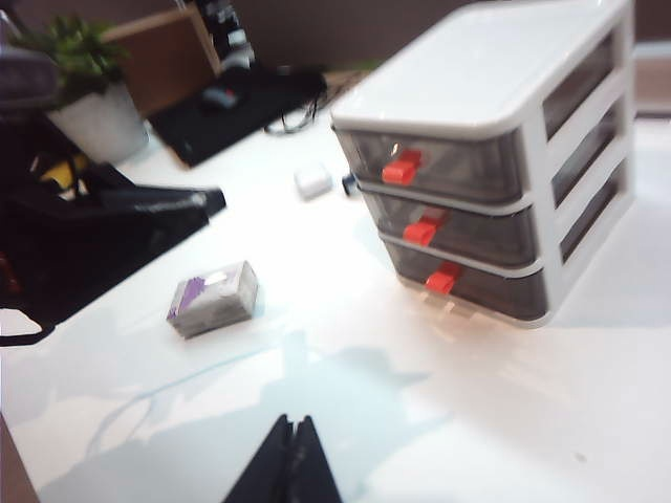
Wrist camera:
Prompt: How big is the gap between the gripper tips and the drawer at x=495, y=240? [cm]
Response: 21.9

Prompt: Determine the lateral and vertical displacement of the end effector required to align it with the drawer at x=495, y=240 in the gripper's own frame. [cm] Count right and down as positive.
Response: (9.7, 6.3)

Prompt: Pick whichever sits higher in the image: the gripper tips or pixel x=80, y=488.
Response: the gripper tips

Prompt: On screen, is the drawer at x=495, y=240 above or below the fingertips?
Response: above

